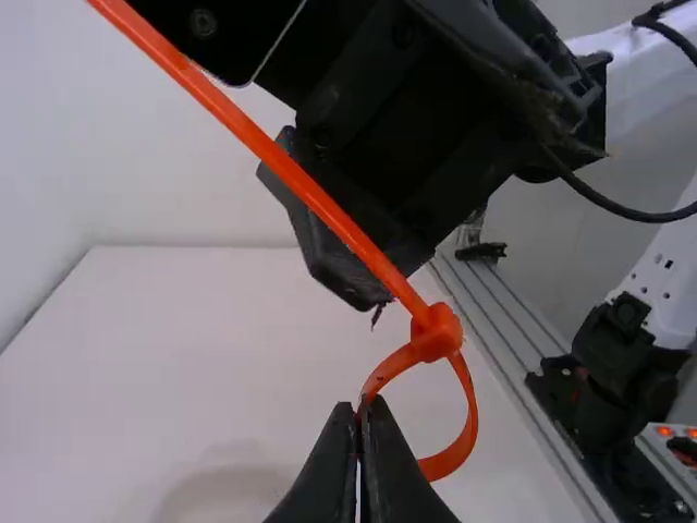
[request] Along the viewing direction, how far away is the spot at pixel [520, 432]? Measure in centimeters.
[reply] The spot at pixel [520, 432] sits about 51.7 cm away.
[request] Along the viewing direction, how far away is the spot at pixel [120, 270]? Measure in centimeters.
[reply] The spot at pixel [120, 270] sits about 76.9 cm away.
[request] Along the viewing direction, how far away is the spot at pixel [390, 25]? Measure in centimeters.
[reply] The spot at pixel [390, 25] sits about 12.6 cm away.
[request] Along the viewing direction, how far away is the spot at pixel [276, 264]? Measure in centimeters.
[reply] The spot at pixel [276, 264] sits about 84.6 cm away.
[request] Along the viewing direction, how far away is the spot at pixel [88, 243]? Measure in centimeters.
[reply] The spot at pixel [88, 243] sits about 83.8 cm away.
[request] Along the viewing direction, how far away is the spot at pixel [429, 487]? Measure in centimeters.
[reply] The spot at pixel [429, 487] sits about 5.9 cm away.
